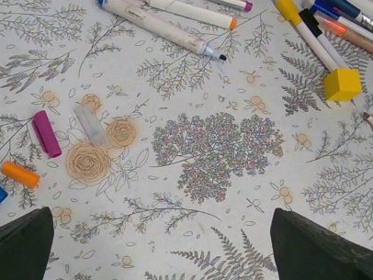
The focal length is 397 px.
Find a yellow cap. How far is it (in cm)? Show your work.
Pixel: (342, 83)
Opposite edges: (343, 68), (343, 101)
Size in the image = 101 - 68 = 33 px
Real size: about 3.3 cm
Depth = focal length * real size / size in the image = 397 * 3.3 / 33 = 39.7 cm
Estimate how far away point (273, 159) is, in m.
0.387
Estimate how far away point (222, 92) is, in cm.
39.6
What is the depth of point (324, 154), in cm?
39.9
